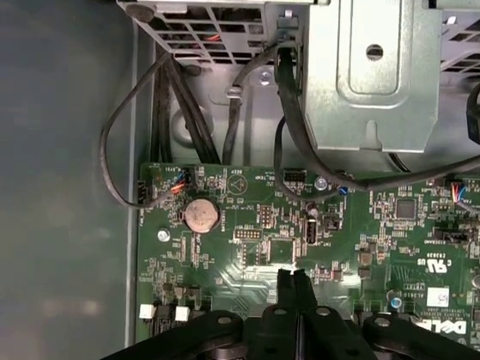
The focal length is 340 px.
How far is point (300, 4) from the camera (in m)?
0.127
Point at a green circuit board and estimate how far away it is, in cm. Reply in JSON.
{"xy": [411, 239], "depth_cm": 20.8}
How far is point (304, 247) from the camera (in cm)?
20.9
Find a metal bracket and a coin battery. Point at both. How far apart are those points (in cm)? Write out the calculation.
Metal bracket: at (373, 58), depth ≈ 12.4 cm
Coin battery: at (201, 213), depth ≈ 20.4 cm
Offset across the image ≈ 10.4 cm
Depth offset = 20.4 − 12.4 = 8.0 cm
Distance = √(offset across the image² + depth offset²) = √(10.4² + 8.0²) = 13.1 cm
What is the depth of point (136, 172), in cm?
20.7
